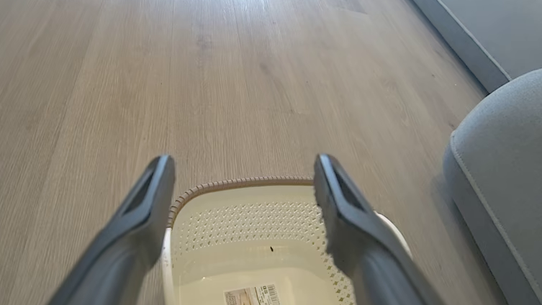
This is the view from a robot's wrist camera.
camera to the spot at pixel (389, 91) distance pls
Answer: 101.5 centimeters
camera to the spot at pixel (345, 25) distance pls
Answer: 119.0 centimeters
camera to the spot at pixel (443, 232) distance pls
Answer: 74.6 centimeters
